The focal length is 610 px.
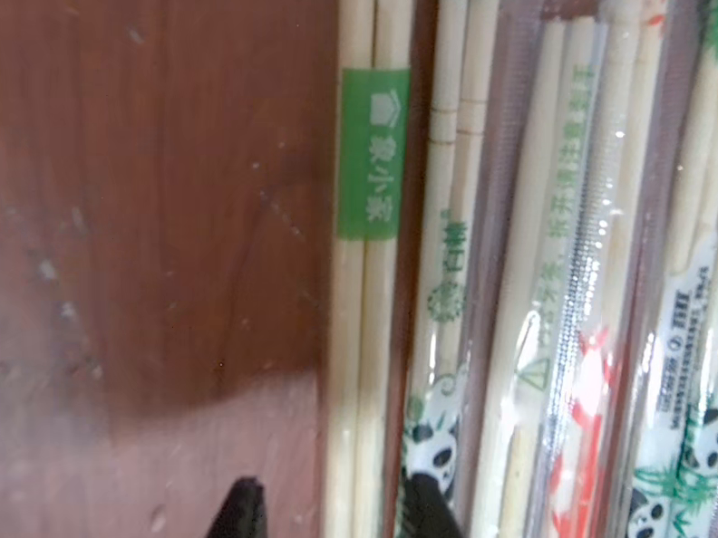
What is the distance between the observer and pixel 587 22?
0.355ft

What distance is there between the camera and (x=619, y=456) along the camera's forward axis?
146 mm

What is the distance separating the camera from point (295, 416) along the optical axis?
122 mm

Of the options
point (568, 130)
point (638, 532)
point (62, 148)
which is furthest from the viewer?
point (638, 532)

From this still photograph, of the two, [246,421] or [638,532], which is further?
[638,532]

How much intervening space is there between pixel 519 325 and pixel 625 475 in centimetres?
5.2

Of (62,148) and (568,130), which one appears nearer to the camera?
(62,148)

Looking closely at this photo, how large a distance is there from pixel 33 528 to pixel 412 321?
76 mm

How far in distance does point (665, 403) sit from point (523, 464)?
0.036 metres

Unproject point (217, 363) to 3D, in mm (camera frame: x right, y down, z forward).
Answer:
(-26, 15, 113)

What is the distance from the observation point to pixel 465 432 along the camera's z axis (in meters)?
0.128

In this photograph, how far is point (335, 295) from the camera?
0.112 meters

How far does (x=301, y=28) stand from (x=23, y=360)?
0.226 feet

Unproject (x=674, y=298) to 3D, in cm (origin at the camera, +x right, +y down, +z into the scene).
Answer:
(6.7, 0.5, 13.4)

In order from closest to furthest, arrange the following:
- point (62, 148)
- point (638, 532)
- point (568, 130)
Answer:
point (62, 148) → point (568, 130) → point (638, 532)

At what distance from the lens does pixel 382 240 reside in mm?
106

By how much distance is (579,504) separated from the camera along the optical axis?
144 millimetres

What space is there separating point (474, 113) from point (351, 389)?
53 mm

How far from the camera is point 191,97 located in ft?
0.312

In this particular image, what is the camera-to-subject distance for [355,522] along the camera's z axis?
0.128 m

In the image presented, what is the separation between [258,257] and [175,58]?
1.37 inches

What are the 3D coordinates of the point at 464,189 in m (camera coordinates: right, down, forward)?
(0.019, -0.014, 0.111)
